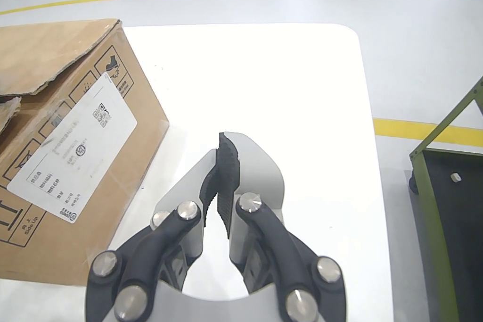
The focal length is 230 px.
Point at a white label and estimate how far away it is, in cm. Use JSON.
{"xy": [73, 145], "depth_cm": 20.1}
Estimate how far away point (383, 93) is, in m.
1.096
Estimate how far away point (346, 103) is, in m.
0.327
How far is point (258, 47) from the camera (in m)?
0.433
